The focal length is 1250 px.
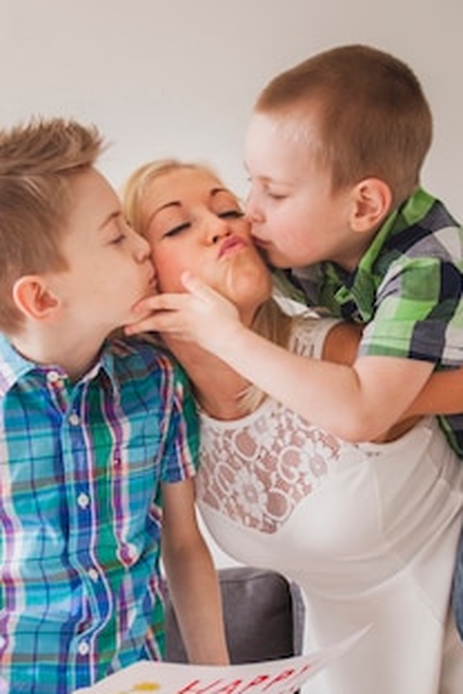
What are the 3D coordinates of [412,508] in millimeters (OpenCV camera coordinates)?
(210, 188, 1451)

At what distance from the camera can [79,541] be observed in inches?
51.4

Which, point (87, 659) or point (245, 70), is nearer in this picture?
point (87, 659)

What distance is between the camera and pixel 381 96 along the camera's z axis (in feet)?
4.65

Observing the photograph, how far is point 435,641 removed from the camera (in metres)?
1.45

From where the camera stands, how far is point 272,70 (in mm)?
2842

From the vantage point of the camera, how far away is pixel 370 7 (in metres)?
2.85

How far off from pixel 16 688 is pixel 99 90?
6.00 ft

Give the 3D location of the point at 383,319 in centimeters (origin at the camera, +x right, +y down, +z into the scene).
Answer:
(16, -3, 133)

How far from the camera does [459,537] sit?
58.4 inches

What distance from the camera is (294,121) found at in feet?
4.60

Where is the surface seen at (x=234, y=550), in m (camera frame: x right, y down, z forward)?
(0.00, 0.25, 1.53)

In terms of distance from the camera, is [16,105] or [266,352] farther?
[16,105]

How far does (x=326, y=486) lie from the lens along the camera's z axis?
1431 millimetres

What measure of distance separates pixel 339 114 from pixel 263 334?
262 millimetres

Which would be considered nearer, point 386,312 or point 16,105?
point 386,312

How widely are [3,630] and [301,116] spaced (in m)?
0.64

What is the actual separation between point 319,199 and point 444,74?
1563 mm

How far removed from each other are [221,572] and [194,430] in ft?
3.78

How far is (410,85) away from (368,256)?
0.67 feet

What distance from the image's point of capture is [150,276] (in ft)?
4.49
